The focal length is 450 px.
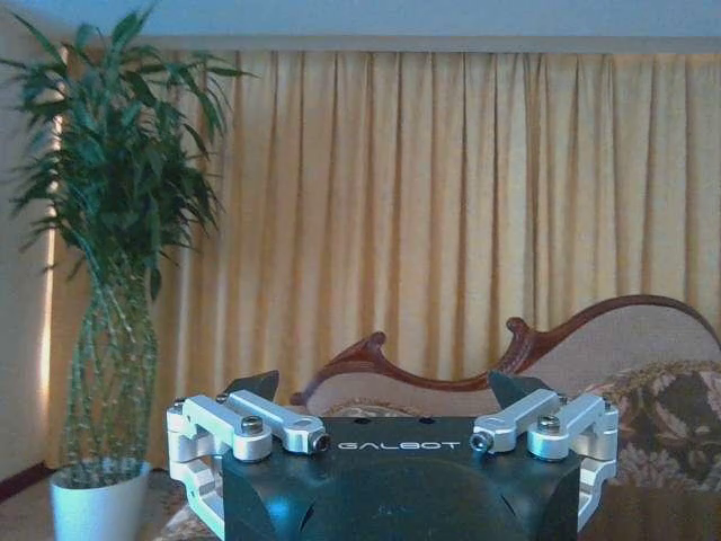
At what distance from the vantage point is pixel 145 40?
2.234 metres

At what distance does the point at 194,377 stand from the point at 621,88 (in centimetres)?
276.6

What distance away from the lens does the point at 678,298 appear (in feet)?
7.408

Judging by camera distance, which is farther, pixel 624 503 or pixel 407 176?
pixel 407 176

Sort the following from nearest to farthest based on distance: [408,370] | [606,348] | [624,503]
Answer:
1. [624,503]
2. [606,348]
3. [408,370]

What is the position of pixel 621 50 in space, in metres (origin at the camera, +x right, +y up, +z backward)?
(1.359, 1.187, -2.311)

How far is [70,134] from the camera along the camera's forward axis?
1632mm

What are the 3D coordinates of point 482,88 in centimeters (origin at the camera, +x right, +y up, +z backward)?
(63.9, 99.9, -235.3)

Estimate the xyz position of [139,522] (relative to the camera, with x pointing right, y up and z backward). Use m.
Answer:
(-0.868, -0.957, -1.705)

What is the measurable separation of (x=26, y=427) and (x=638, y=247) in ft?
10.933

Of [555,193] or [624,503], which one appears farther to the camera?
[555,193]

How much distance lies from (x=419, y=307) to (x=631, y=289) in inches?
43.40

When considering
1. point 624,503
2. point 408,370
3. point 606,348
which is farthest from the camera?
point 408,370

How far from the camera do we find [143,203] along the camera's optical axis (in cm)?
166.7

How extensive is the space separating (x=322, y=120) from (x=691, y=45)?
1937 mm

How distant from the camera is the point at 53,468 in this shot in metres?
2.310

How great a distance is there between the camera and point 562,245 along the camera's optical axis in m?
2.342

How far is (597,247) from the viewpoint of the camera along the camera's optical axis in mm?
2323

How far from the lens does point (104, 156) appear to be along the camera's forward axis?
1.586 metres

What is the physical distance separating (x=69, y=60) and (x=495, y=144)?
2.281 m

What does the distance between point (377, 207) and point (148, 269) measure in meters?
1.156

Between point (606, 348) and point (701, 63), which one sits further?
point (701, 63)

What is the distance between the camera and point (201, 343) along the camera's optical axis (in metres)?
2.388
